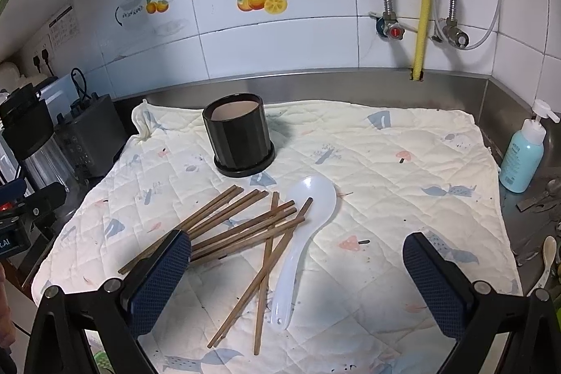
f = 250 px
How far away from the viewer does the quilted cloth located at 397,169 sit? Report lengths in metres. 0.39 m
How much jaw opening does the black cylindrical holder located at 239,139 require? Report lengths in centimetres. 10 cm
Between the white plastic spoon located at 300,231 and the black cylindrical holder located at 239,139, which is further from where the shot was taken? the black cylindrical holder
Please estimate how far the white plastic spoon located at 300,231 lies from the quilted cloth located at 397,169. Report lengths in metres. 0.19 m
